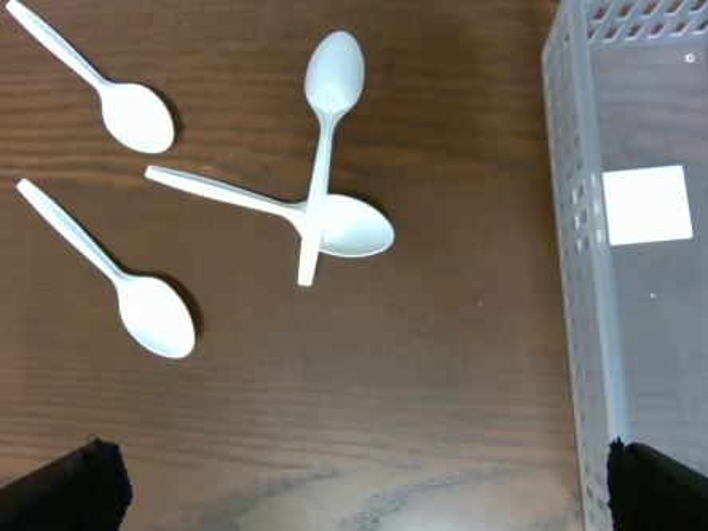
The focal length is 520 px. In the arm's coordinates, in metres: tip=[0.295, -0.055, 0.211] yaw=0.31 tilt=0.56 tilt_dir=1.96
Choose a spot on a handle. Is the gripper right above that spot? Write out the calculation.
Handle: pixel (58, 217)
Spot straight below the gripper: (376, 381)
Offset right in the image ≈ -0.209 m
Offset up in the image ≈ 0.103 m
Image right, in the arm's axes = (cos(yaw), sin(yaw)) = (cos(0.31), sin(0.31)) = (0.952, 0.305)
Image up, in the arm's axes = (-sin(yaw), cos(yaw)) = (-0.305, 0.952)
Move = offset right * image right + offset up * image up = -0.209 * (0.952, 0.305) + 0.103 * (-0.305, 0.952) = (-0.230, 0.034) m
Target = tip + move = (0.295, -0.055) + (-0.230, 0.034) = (0.065, -0.021) m
Length of the move = sqrt((-0.230)^2 + 0.034^2) = 0.232 m
Lined up (within 0.02 m)? 0.232 >= 0.02, so no
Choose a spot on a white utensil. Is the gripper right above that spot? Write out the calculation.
White utensil: pixel (136, 112)
Spot straight below the gripper: (376, 381)
Offset right in the image ≈ -0.156 m
Offset up in the image ≈ 0.169 m
Image right, in the arm's axes = (cos(yaw), sin(yaw)) = (cos(0.31), sin(0.31)) = (0.952, 0.305)
Image up, in the arm's axes = (-sin(yaw), cos(yaw)) = (-0.305, 0.952)
Move = offset right * image right + offset up * image up = -0.156 * (0.952, 0.305) + 0.169 * (-0.305, 0.952) = (-0.200, 0.113) m
Target = tip + move = (0.295, -0.055) + (-0.200, 0.113) = (0.095, 0.058) m
Length of the move = sqrt((-0.200)^2 + 0.113^2) = 0.230 m
Lined up (within 0.02 m)? 0.230 >= 0.02, so no
